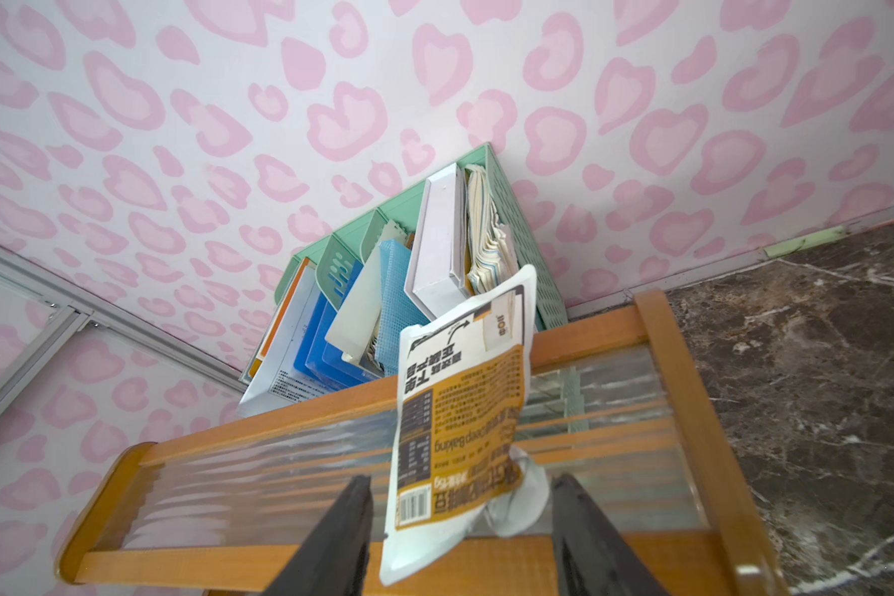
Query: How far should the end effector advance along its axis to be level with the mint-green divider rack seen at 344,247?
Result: 39.8 cm.
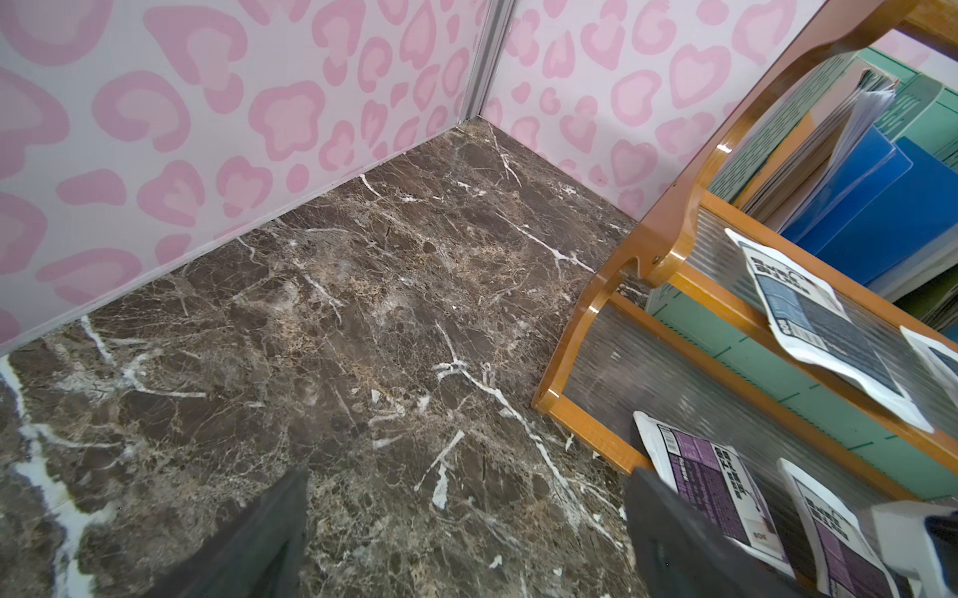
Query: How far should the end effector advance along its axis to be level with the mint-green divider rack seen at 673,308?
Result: 27.2 cm.
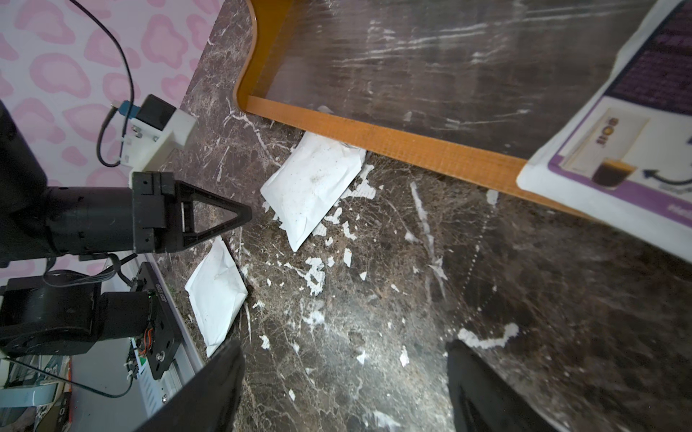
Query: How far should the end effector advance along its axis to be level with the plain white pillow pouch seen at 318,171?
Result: 19.0 cm.
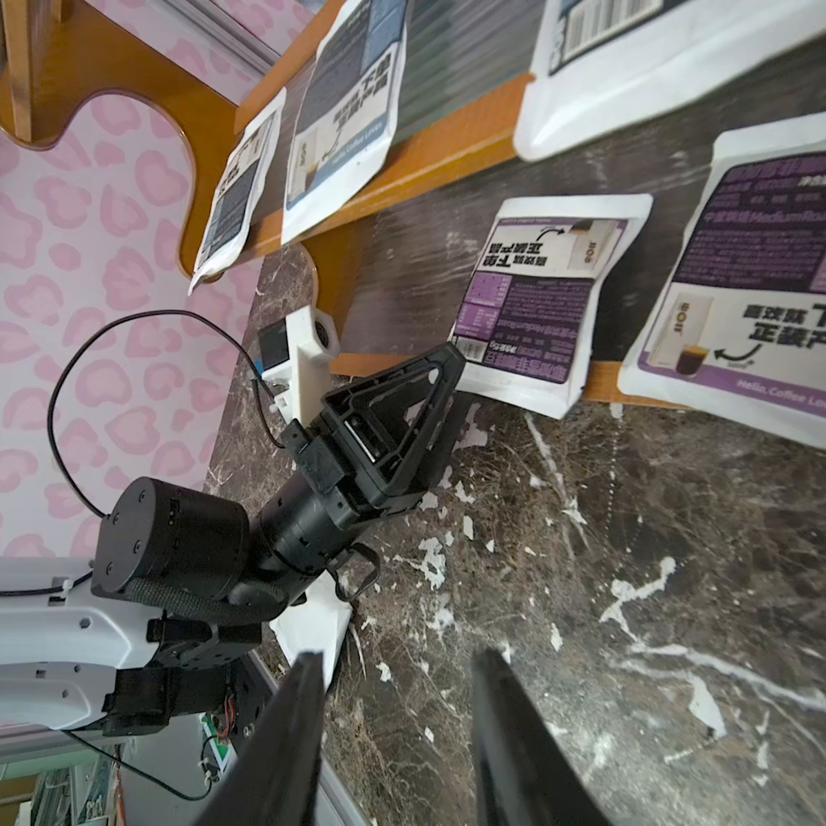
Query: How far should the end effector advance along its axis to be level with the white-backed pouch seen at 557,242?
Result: 21.8 cm.
